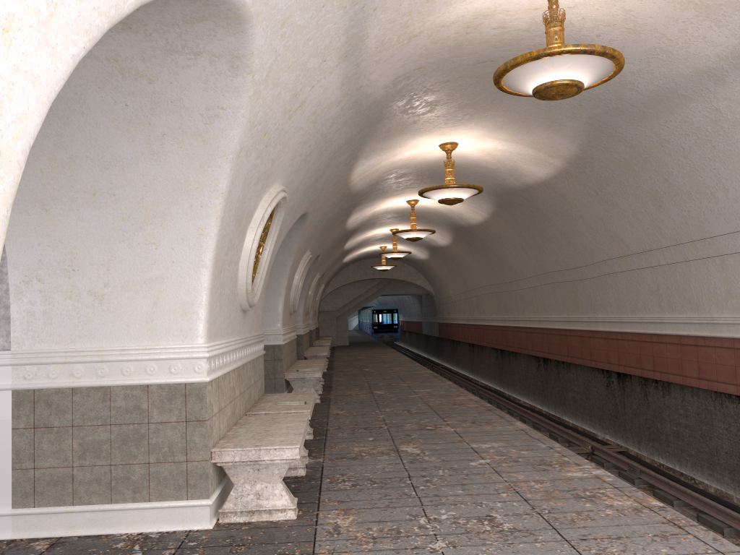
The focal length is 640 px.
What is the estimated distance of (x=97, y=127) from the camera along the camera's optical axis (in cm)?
387

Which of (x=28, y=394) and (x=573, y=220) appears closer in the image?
(x=28, y=394)

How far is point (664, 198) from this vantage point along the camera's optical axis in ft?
26.9

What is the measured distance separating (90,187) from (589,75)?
3711mm

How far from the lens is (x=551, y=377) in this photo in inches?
573

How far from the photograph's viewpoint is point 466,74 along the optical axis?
7.01 metres

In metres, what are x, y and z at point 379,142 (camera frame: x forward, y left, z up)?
(8.69, -0.13, 1.83)

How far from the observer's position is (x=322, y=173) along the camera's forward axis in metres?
7.89

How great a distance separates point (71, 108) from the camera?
3758 millimetres

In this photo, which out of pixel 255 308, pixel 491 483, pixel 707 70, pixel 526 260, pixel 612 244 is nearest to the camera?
pixel 491 483

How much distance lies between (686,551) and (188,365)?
3.24m

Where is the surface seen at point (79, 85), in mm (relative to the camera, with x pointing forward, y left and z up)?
(3629, 1643, 1086)

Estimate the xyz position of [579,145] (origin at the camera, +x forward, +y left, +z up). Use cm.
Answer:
(872, -285, 179)

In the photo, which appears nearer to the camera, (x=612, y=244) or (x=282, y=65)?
(x=282, y=65)

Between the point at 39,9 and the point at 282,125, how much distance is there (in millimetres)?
3304

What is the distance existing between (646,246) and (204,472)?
24.0ft

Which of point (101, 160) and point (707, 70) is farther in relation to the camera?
point (707, 70)

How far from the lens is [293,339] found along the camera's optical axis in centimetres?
1266

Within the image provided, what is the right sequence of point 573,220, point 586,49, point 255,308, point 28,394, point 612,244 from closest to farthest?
point 28,394
point 586,49
point 255,308
point 612,244
point 573,220

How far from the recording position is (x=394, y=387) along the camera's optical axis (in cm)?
1223

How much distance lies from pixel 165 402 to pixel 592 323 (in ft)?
30.4

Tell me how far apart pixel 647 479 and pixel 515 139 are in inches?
198

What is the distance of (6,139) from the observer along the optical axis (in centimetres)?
163
